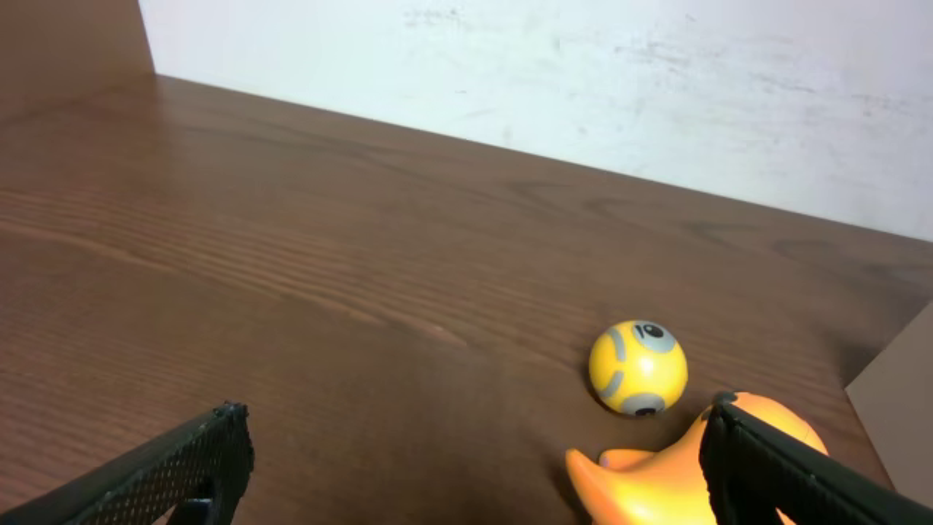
<question>How far must I translate sideways so my jaws align with the orange-yellow toy located at (646,487) (millimeters)? Roughly is fine.</question>
<answer>77 mm right</answer>
<question>If the hand keeps moving straight where it points, how far until the fingertips are level with the yellow ball (millimeters)? Roughly is fine.</question>
<answer>151 mm</answer>
<question>How much farther forward along the gripper's pointing direction is the orange-yellow toy located at (646,487) than the fingertips (millimeters)? Roughly is fine.</question>
<answer>69 mm</answer>
<question>Looking down from my wrist, is the yellow ball off to my left?</question>
<answer>Nope</answer>
